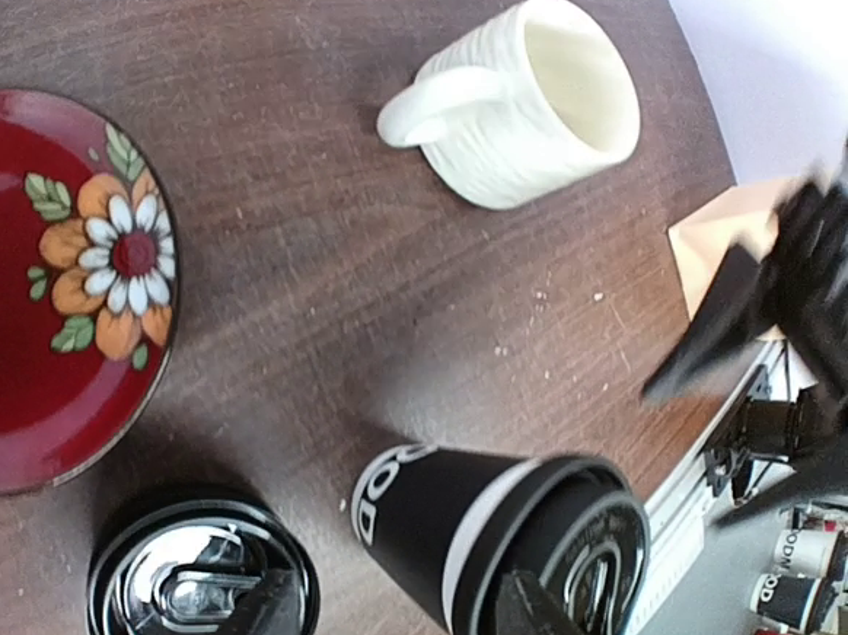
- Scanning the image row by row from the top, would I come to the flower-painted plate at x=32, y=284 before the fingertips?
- yes
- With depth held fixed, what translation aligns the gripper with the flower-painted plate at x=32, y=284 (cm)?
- left: 14.3 centimetres and up: 4.3 centimetres
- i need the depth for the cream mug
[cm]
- 18.8 centimetres
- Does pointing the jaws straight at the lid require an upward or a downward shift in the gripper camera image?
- down
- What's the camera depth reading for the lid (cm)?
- 16.1 centimetres
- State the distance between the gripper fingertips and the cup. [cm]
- 5.2 centimetres
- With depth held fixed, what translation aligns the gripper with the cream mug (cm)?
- right: 5.1 centimetres and up: 10.2 centimetres
